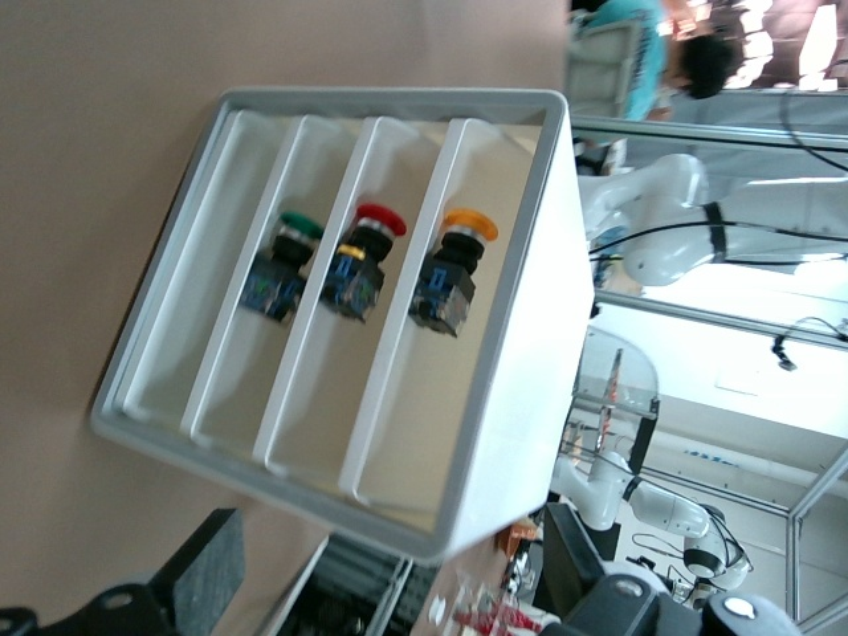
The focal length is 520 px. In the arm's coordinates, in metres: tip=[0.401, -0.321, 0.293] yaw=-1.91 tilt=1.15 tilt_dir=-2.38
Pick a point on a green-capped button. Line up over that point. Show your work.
Green-capped button: at (284, 263)
Spot straight below the gripper: left of the image
Offset right in the image ~ 0.170 m
Offset up in the image ~ -0.011 m
Image right, in the arm's axes = (cos(yaw), sin(yaw)) = (cos(-1.91), sin(-1.91)) = (-0.333, -0.943)
Image up, in the arm's axes = (-sin(yaw), cos(yaw)) = (0.943, -0.333)
Move = offset right * image right + offset up * image up = 0.170 * (-0.333, -0.943) + (-0.011) * (0.943, -0.333) = (-0.067, -0.157) m
Goal = tip + move = (0.401, -0.321) + (-0.067, -0.157) = (0.334, -0.478) m
Distance to move = sqrt((-0.067)**2 + (-0.157)**2) = 0.171 m
Lined up to begin with (within 0.02 m)? 0.171 >= 0.02, so no
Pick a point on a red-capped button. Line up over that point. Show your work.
Red-capped button: at (359, 259)
Spot straight below the gripper: left of the image
Offset right in the image ~ 0.172 m
Offset up in the image ~ 0.003 m
Image right, in the arm's axes = (cos(yaw), sin(yaw)) = (cos(-1.91), sin(-1.91)) = (-0.333, -0.943)
Image up, in the arm's axes = (-sin(yaw), cos(yaw)) = (0.943, -0.333)
Move = offset right * image right + offset up * image up = 0.172 * (-0.333, -0.943) + 0.003 * (0.943, -0.333) = (-0.054, -0.163) m
Goal = tip + move = (0.401, -0.321) + (-0.054, -0.163) = (0.347, -0.484) m
Distance to move = sqrt((-0.054)**2 + (-0.163)**2) = 0.172 m
Lined up to begin with (within 0.02 m)? 0.172 >= 0.02, so no
